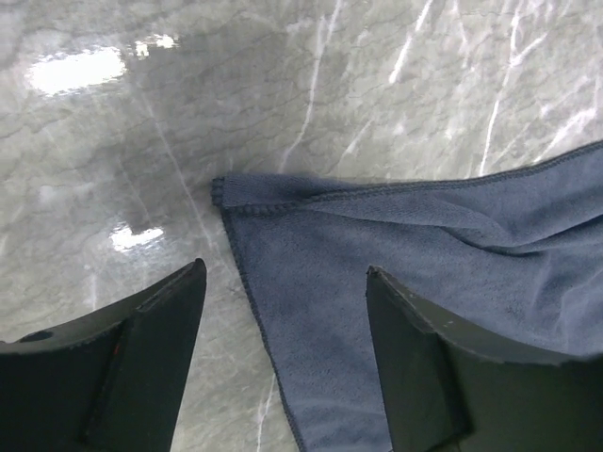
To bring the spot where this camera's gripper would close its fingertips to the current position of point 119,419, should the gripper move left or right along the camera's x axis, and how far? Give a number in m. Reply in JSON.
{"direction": "left", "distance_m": 0.034}

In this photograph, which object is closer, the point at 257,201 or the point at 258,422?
the point at 257,201

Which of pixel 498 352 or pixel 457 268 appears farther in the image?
pixel 457 268

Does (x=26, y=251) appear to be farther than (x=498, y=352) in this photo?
Yes

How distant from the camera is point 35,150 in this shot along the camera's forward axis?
6.19 inches

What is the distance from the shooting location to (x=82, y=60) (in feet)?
0.50

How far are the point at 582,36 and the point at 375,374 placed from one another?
0.27 m

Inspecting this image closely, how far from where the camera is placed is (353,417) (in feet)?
0.96

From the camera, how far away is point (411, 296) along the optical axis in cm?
10.9

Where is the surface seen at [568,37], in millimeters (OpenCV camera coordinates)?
(167, -119, 227)

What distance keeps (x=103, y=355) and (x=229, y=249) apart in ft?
0.43

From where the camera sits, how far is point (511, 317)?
31.2 cm

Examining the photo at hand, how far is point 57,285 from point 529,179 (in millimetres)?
300

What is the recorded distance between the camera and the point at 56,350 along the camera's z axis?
0.06 metres

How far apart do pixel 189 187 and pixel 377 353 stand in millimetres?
118

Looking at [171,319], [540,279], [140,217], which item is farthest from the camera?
[540,279]

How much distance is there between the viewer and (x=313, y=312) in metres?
0.24

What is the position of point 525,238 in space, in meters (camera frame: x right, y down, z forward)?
(0.159, 0.007, 0.258)

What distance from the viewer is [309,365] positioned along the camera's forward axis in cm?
25.3

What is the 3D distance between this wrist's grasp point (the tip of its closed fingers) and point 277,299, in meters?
0.08

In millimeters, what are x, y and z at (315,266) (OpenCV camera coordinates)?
(9, 24, 226)

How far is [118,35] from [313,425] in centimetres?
27.5

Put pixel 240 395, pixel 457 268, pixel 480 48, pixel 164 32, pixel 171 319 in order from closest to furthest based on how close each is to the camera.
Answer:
pixel 171 319
pixel 164 32
pixel 480 48
pixel 240 395
pixel 457 268

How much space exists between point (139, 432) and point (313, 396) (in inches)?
7.65

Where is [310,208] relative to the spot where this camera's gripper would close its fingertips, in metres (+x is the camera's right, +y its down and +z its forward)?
(0.012, -0.029, 0.056)

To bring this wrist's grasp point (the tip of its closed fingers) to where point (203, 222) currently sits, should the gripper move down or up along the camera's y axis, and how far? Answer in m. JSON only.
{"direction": "up", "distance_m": 0.021}

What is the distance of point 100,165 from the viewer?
0.550 ft
